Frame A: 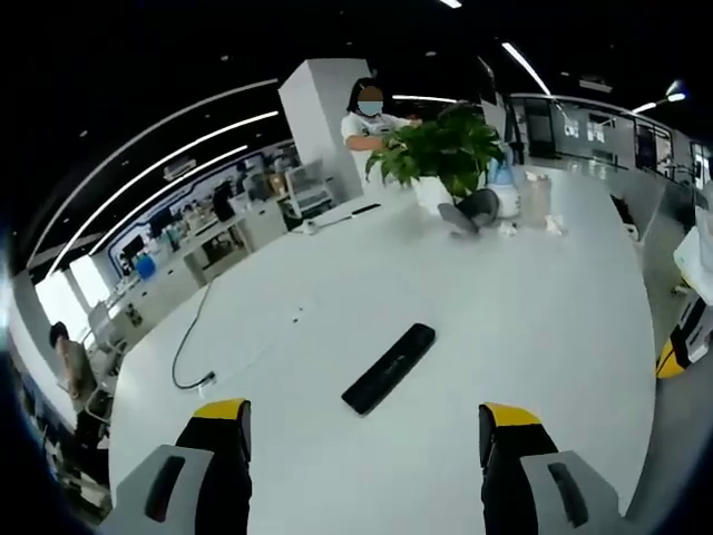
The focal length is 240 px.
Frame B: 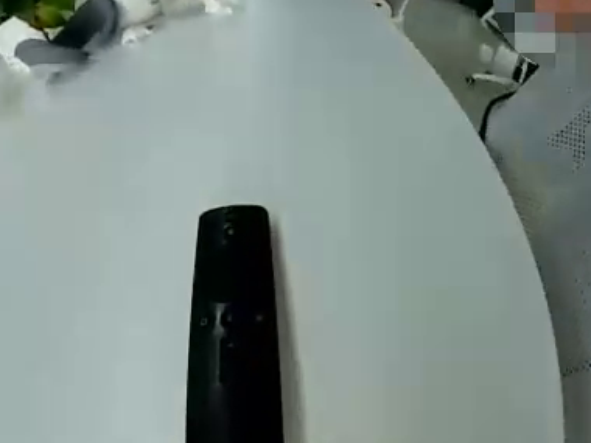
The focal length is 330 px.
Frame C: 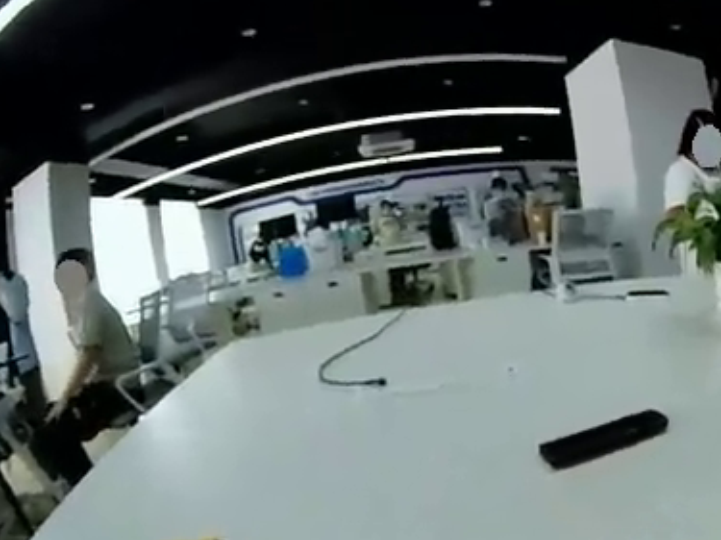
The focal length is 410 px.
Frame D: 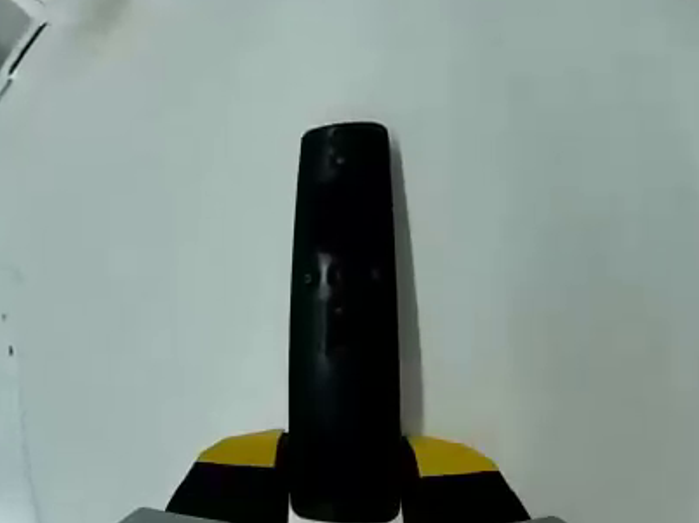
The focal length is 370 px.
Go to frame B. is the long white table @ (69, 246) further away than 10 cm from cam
yes
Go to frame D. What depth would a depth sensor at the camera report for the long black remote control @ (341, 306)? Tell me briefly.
Depth: 11.6 cm.
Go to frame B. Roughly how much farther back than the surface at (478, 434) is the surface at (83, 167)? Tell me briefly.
By about 10.6 cm.
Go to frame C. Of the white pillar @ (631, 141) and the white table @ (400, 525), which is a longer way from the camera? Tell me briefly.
My answer is the white pillar.
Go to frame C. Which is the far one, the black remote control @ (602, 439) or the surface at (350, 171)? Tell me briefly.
My answer is the surface at (350, 171).
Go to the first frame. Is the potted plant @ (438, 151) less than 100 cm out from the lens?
yes
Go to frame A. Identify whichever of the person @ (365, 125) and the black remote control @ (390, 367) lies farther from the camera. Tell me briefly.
The person is further away.
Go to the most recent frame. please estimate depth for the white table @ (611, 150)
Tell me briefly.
13.0 cm or so.
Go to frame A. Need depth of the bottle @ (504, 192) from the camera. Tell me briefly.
About 50.3 cm.
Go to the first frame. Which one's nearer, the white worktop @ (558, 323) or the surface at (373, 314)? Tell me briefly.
The white worktop @ (558, 323).
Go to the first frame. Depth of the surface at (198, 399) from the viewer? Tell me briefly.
Roughly 31.5 cm from the viewpoint.
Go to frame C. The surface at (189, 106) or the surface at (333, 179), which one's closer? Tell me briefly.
The nearer one is the surface at (189, 106).
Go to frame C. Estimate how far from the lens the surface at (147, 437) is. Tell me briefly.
It's about 58.3 cm away.
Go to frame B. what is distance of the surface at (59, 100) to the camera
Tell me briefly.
Roughly 30.6 cm from the viewpoint.
